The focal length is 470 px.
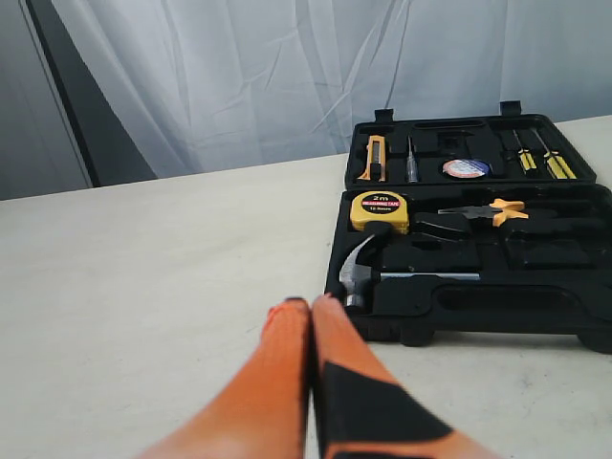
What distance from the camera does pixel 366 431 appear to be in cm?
6.3

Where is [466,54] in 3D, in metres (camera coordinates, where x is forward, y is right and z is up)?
(0.692, 0.236, 0.224)

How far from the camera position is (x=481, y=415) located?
12.75 inches

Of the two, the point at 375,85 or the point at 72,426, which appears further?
the point at 375,85

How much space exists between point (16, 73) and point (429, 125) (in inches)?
25.22

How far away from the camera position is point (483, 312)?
0.36m

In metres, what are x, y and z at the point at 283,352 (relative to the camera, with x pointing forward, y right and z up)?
(0.088, -0.004, -0.027)

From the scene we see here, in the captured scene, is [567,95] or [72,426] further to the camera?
[567,95]

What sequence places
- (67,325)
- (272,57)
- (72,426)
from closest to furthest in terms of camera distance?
(72,426)
(67,325)
(272,57)

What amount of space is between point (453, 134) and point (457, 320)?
1.158ft

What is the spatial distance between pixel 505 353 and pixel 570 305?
0.200ft

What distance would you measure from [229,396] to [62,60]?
82.9 cm

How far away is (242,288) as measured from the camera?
463 millimetres

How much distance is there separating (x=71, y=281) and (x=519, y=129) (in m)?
0.59

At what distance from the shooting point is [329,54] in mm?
692

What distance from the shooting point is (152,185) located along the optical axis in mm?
690

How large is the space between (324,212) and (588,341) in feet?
0.99

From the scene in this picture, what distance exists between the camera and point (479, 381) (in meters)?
0.34

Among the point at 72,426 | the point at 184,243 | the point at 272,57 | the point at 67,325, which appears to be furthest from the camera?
the point at 272,57

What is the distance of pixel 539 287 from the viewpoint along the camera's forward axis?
0.36 metres

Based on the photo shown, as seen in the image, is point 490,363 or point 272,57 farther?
point 272,57

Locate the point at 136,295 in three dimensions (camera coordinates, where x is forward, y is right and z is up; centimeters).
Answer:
(47.2, -16.7, -8.6)

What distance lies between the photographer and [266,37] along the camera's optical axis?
68.0 cm
